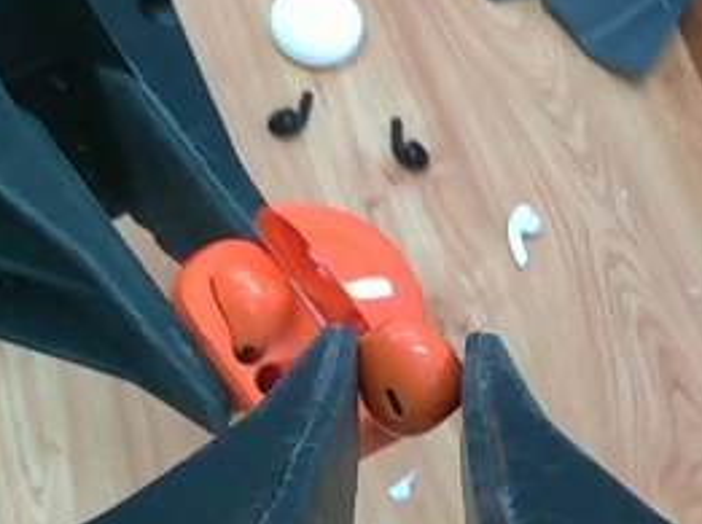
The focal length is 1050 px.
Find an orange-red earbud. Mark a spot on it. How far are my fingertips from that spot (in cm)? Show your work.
Where the fingertips would meet: at (411, 359), depth ≈ 14.9 cm
Orange-red earbud: at (407, 369), depth ≈ 14.1 cm
Ahead = object depth − fingertip depth = 14.1 − 14.9 = -0.8 cm
Right of the fingertips ≈ 0.0 cm
Down from the fingertips ≈ 0.0 cm
Straight-line distance = √(ahead² + right² + down²) = √((-0.8)² + 0.0² + 0.0²) = 0.8 cm
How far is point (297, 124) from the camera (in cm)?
53.2
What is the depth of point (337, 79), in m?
0.561
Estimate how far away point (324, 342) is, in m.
0.141
